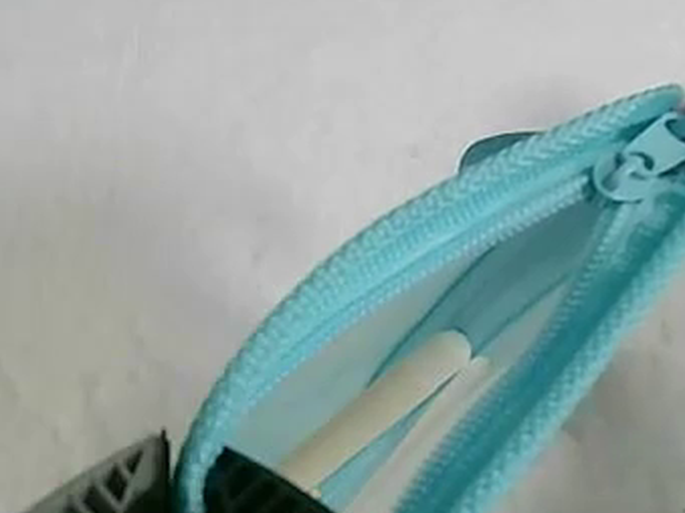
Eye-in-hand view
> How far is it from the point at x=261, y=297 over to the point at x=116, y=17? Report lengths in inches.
About 5.9 inches apart.
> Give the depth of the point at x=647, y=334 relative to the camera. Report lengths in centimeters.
37.2 centimeters or so.
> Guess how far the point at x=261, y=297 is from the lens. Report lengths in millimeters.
Roughly 357 millimeters.
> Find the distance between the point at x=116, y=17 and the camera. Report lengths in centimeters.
40.2 centimeters from the camera.
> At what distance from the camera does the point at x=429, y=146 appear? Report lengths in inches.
Looks like 15.5 inches.
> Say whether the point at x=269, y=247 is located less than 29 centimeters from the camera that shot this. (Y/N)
N
